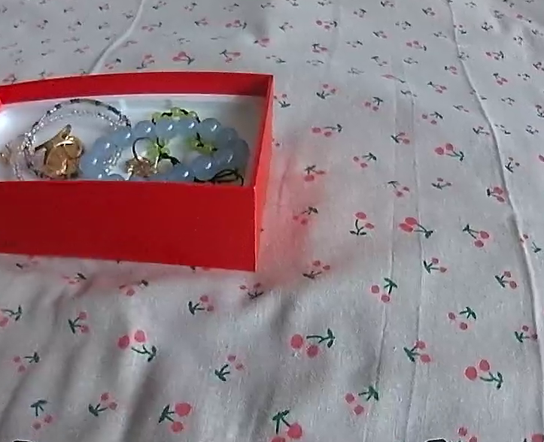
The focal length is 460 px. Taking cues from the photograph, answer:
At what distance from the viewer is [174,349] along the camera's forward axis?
19.5 cm

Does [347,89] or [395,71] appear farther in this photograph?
[395,71]

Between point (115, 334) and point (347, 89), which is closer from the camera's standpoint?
point (115, 334)

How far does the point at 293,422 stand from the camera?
0.171 m

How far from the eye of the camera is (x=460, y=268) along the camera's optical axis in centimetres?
21.9

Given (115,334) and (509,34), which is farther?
(509,34)

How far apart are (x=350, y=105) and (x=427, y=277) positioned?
14.3 cm

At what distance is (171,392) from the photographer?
18.1 centimetres

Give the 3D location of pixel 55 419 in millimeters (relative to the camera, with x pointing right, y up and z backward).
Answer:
(-94, -83, -171)

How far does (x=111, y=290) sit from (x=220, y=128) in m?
0.098

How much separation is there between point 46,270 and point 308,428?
0.157 m

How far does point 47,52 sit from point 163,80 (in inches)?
8.18

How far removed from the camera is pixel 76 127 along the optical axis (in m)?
0.252

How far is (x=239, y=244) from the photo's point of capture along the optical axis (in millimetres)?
210

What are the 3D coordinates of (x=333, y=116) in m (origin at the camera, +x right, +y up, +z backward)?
(0.041, 0.071, -0.303)

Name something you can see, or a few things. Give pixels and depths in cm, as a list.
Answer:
- cherry-print bedspread (396, 258): 22.2 cm

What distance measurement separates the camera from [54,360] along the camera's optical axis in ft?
0.626

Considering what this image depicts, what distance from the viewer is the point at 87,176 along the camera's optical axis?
0.701 feet
